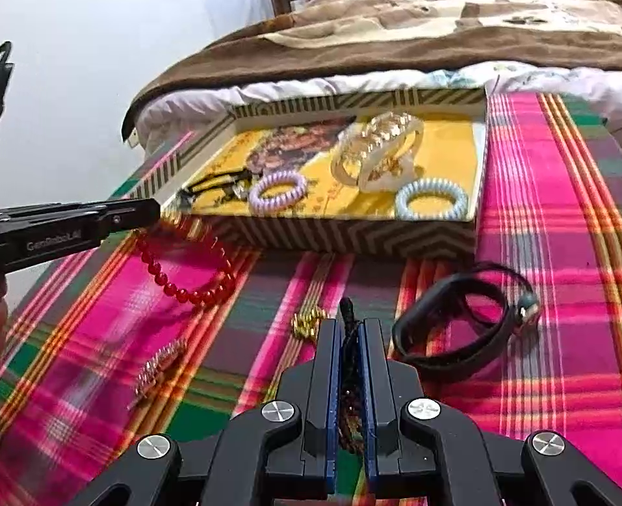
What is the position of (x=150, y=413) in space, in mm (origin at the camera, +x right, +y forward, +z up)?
(-99, 216, -98)

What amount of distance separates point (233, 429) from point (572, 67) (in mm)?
809

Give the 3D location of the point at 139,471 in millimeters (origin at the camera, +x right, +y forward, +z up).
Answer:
(-31, 59, -39)

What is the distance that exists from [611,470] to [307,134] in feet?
1.382

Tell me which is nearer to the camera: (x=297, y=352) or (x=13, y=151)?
(x=297, y=352)

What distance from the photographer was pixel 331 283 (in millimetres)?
264

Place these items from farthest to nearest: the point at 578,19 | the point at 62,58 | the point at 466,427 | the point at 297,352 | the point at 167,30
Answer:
the point at 167,30
the point at 62,58
the point at 578,19
the point at 297,352
the point at 466,427

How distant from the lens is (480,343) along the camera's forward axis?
17.3 cm

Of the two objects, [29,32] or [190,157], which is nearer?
[190,157]

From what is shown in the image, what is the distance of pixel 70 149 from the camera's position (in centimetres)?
130.2

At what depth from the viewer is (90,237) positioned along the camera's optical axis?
0.571 ft

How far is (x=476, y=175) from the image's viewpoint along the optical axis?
0.305 m

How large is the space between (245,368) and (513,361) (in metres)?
0.150

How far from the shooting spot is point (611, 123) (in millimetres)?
506

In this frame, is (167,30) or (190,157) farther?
(167,30)

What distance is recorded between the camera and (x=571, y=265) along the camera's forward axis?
0.700 feet

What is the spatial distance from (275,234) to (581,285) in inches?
8.27

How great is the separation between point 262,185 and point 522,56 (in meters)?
0.631

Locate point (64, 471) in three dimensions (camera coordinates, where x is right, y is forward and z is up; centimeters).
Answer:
(-15.9, 19.1, -14.0)

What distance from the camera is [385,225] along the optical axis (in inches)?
9.64

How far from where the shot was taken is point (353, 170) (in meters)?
0.341

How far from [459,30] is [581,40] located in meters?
0.322

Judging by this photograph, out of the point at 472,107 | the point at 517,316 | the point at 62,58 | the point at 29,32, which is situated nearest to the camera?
the point at 517,316
